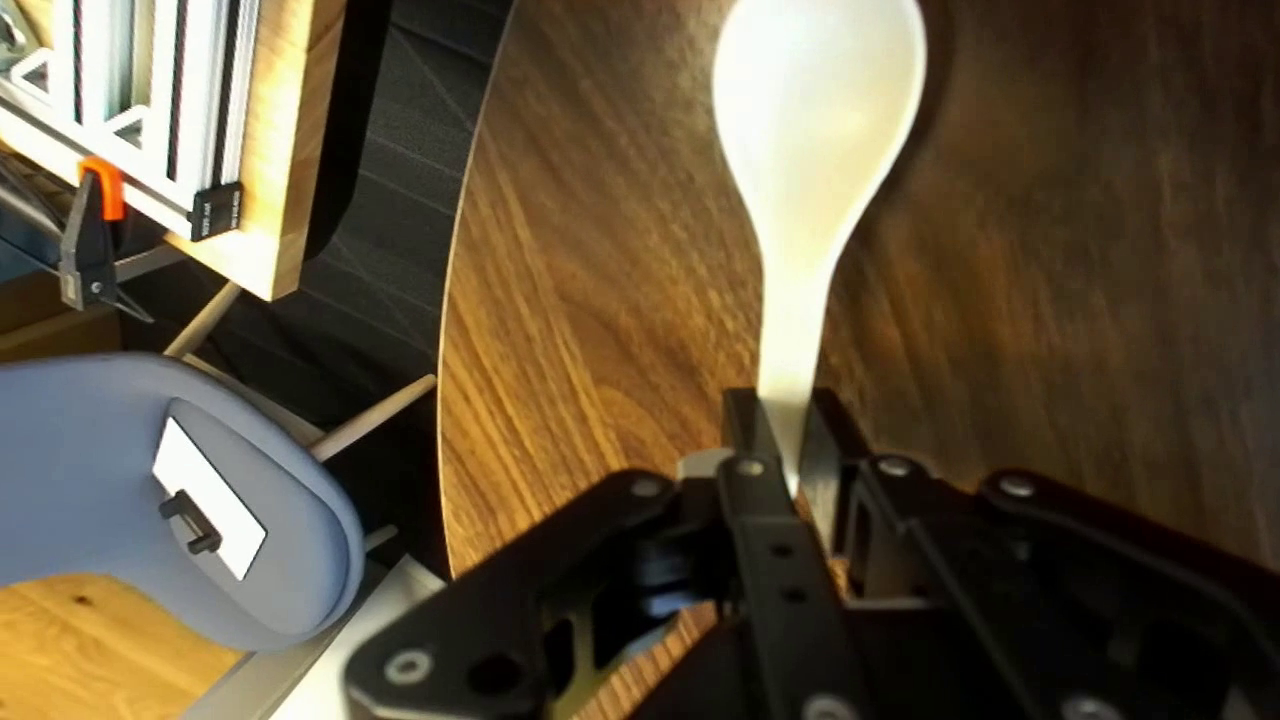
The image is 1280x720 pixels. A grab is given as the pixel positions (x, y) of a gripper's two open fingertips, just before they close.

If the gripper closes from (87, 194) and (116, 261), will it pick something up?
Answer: No

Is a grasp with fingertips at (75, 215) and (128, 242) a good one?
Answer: Yes

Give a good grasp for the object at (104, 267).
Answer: [[67, 204], [139, 255]]

